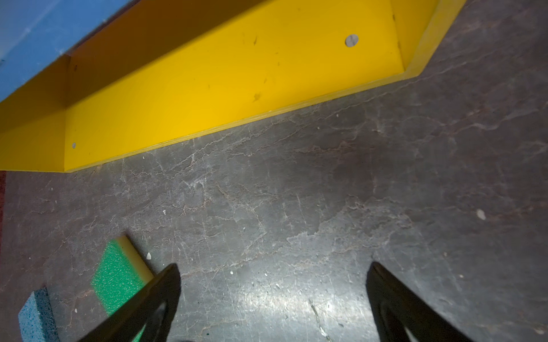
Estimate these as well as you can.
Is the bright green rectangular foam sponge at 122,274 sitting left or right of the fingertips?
left

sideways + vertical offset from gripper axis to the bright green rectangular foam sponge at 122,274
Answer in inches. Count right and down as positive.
(-7.0, 4.9)

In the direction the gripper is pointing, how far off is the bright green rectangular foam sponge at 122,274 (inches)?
3.5

